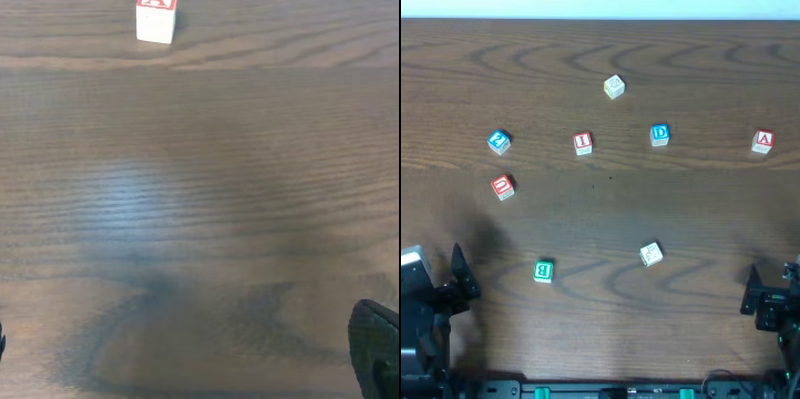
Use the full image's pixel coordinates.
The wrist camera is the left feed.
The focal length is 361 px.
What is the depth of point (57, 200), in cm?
22.0
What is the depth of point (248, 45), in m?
0.310
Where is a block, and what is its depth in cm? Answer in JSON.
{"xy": [155, 20], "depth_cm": 29.0}
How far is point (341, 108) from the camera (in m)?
0.277
